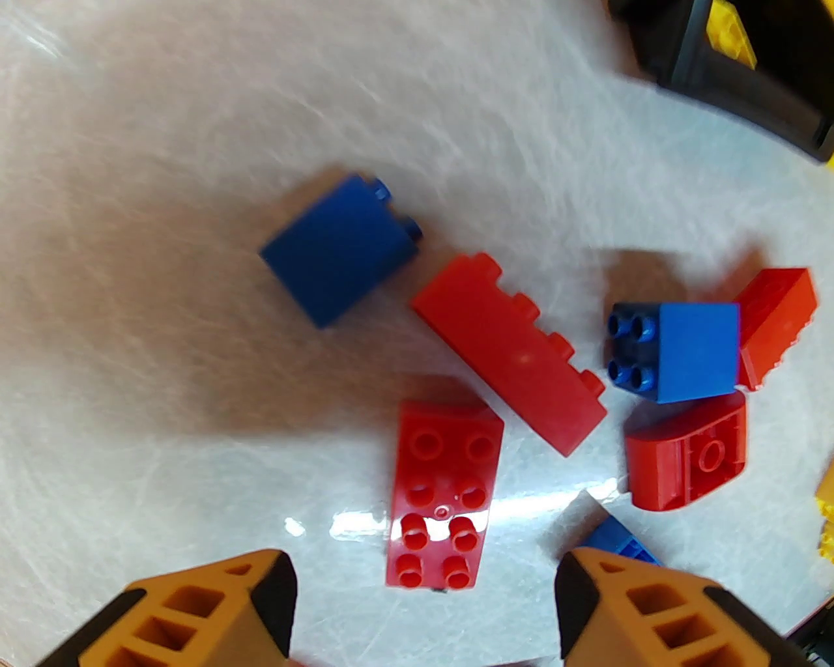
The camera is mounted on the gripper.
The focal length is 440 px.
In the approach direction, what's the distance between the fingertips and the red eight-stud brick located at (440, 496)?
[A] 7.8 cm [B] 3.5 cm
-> [B]
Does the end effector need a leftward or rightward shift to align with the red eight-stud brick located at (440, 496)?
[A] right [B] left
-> [A]
